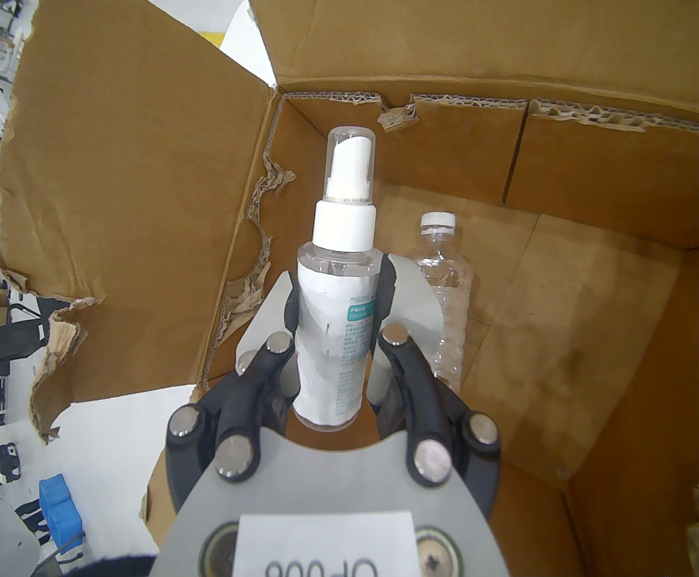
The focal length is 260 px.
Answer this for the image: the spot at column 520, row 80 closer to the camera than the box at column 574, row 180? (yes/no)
yes
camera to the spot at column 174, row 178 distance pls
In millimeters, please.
148 mm
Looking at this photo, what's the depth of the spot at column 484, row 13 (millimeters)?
93 mm
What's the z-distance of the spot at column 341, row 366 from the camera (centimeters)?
12.7 cm
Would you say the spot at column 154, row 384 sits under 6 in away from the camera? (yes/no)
no
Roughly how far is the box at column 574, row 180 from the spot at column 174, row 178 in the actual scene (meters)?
0.244 m
